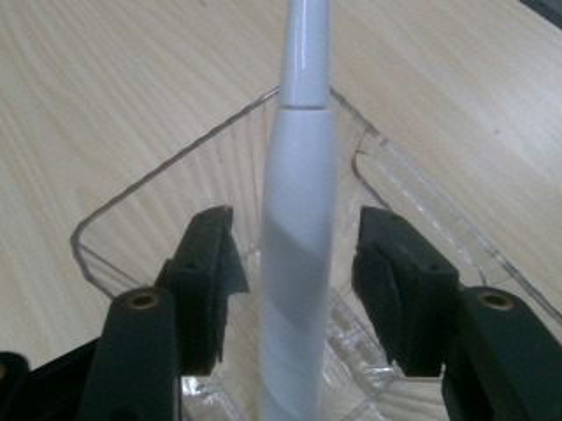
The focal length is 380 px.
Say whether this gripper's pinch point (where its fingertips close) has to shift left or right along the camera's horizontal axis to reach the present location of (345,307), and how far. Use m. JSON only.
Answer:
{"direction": "right", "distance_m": 0.031}

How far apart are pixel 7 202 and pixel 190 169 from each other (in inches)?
4.41

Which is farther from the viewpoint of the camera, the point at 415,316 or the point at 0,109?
the point at 0,109

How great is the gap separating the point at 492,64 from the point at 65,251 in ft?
1.02

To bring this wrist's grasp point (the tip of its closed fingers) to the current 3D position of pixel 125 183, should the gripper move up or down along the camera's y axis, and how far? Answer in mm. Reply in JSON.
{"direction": "up", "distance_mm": 23}

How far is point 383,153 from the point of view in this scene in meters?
0.24

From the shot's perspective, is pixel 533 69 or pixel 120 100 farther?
pixel 533 69

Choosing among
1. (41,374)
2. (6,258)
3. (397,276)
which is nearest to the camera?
(41,374)

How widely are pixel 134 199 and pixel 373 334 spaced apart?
156 millimetres

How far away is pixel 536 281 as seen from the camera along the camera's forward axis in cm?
21.7

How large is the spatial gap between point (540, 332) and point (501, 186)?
20.3 cm

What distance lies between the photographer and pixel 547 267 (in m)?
0.22

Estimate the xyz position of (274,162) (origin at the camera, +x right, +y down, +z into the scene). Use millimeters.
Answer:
(-2, -11, 91)

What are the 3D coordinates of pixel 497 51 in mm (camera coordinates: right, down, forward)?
(158, -116, 285)

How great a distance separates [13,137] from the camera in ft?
0.79

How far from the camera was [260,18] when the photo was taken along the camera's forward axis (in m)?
0.29

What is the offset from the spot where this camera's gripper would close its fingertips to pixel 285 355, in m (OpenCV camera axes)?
(-0.001, 0.041, 0.012)

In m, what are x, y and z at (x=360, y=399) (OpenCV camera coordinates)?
(0.039, 0.092, 0.187)

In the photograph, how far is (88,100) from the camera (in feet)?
0.83

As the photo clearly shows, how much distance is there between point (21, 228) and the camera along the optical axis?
21.5cm

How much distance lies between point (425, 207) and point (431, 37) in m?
0.14

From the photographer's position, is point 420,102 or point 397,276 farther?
point 420,102

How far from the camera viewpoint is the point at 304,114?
0.304 ft

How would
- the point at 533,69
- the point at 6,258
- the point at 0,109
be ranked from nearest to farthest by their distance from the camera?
the point at 6,258
the point at 0,109
the point at 533,69

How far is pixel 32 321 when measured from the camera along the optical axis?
0.639 ft

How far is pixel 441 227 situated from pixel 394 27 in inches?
6.38

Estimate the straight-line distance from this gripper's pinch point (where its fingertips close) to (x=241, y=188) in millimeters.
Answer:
120
